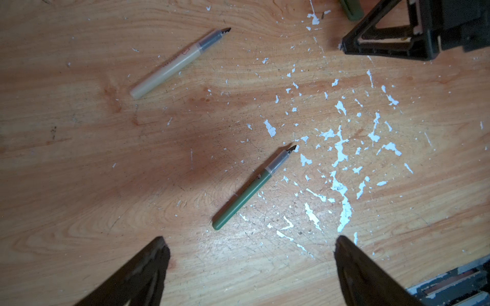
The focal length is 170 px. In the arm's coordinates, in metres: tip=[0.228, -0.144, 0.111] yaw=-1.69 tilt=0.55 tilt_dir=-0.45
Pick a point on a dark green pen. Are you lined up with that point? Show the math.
Dark green pen: at (249, 190)
Where the gripper would land: (231, 201)
Error right in the image: about 0.019 m
Error up in the image: about 0.010 m
Image right, in the arm's axes = (cos(yaw), sin(yaw)) = (cos(-1.69), sin(-1.69)) = (-0.119, -0.993)
Image up, in the arm's axes = (-sin(yaw), cos(yaw)) = (0.993, -0.119)
Move = error right * image right + error up * image up = 0.019 * (-0.119, -0.993) + 0.010 * (0.993, -0.119) = (0.008, -0.020) m
New position = tip + move = (0.228, -0.144) + (0.008, -0.020) = (0.236, -0.164) m
Length of the move = sqrt(0.008^2 + (-0.020)^2) = 0.022 m
Lined up (within 0.02 m)? 0.022 >= 0.02, so no
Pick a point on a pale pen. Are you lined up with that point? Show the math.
Pale pen: at (172, 66)
Where the gripper would land: (231, 201)
Error right in the image: about -0.061 m
Error up in the image: about 0.130 m
Image right, in the arm's axes = (cos(yaw), sin(yaw)) = (cos(-1.69), sin(-1.69)) = (-0.119, -0.993)
Image up, in the arm's axes = (-sin(yaw), cos(yaw)) = (0.993, -0.119)
Move = error right * image right + error up * image up = -0.061 * (-0.119, -0.993) + 0.130 * (0.993, -0.119) = (0.136, 0.045) m
New position = tip + move = (0.228, -0.144) + (0.136, 0.045) = (0.364, -0.099) m
Length of the move = sqrt(0.136^2 + 0.045^2) = 0.143 m
Lined up (within 0.02 m)? 0.143 >= 0.02, so no
